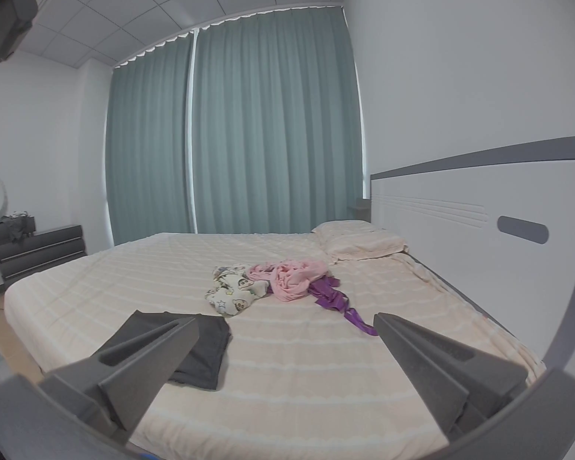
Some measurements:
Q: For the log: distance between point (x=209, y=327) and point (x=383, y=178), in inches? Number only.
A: 49.9
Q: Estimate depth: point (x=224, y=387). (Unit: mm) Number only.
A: 292
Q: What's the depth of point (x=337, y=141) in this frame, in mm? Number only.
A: 1699
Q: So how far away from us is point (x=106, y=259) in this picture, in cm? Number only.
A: 91.7
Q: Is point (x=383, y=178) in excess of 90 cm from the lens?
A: yep
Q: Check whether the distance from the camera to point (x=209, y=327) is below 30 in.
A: yep
